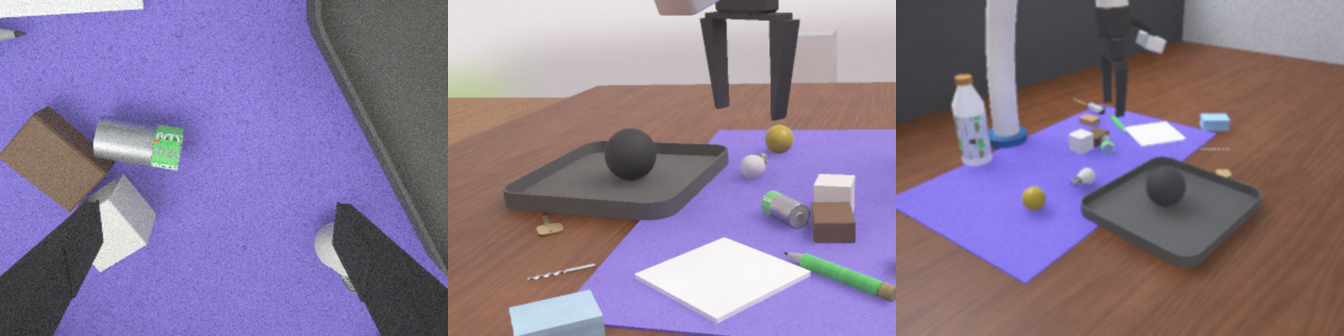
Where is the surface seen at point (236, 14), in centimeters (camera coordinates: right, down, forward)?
(0.7, -8.9, 20.0)

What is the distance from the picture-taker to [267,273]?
0.27 meters

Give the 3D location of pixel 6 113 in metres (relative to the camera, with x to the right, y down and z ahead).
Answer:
(-0.138, -0.035, 0.218)

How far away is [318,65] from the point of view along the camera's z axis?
213 millimetres

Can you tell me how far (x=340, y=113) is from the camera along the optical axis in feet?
0.74

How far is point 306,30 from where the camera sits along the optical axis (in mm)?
204

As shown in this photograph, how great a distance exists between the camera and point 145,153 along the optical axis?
0.669 ft

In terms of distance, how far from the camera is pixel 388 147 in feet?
0.76

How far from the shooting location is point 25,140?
20.3 cm

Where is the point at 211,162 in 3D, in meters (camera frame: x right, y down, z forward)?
(-0.008, -0.004, 0.235)

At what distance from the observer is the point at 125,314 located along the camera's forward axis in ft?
0.93

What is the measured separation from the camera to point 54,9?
0.19 metres
